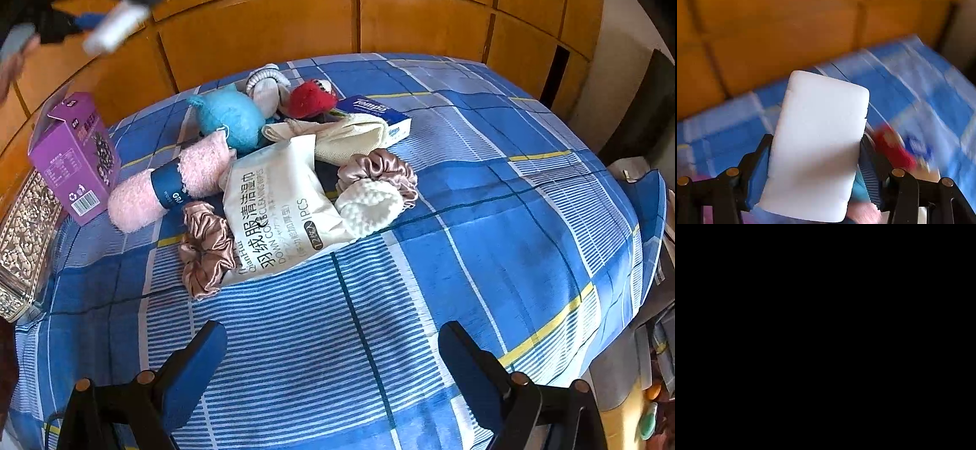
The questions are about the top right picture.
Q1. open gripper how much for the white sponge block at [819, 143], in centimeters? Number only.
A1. 5.8

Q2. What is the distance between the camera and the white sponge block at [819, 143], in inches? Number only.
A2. 4.4

